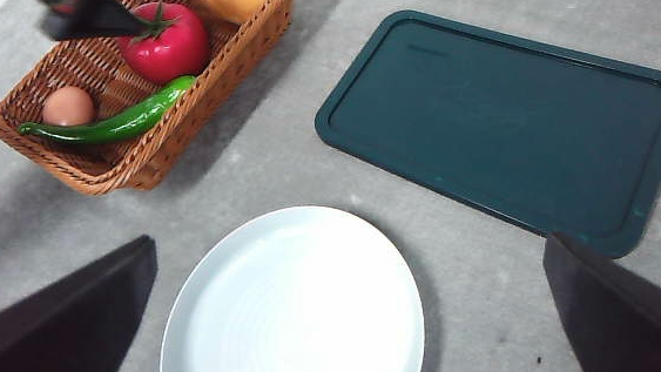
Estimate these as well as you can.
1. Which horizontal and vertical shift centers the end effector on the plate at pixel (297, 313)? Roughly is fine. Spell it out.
four centimetres to the left, then nineteen centimetres down
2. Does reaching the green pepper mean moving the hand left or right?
left
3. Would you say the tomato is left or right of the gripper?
left
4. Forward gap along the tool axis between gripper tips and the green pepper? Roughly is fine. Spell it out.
thirty-five centimetres
